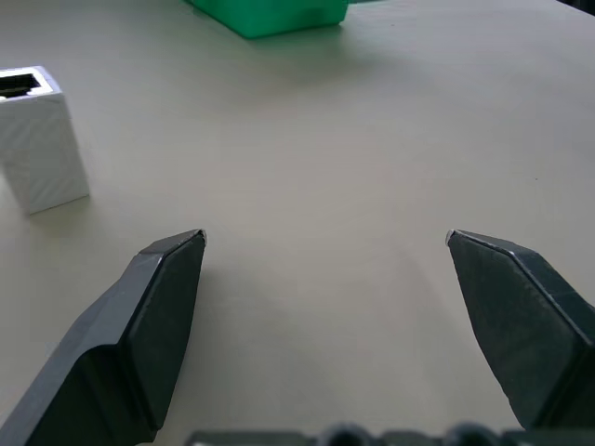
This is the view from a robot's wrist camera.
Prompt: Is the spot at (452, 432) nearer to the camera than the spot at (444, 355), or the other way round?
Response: the spot at (452, 432)

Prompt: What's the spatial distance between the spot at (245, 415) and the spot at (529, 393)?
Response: 0.057m

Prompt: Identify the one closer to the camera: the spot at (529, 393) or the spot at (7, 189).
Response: the spot at (529, 393)

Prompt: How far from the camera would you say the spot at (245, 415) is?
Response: 0.079m

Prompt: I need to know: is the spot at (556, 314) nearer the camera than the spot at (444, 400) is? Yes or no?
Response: yes

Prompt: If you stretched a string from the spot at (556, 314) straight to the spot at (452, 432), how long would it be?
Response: 0.033m

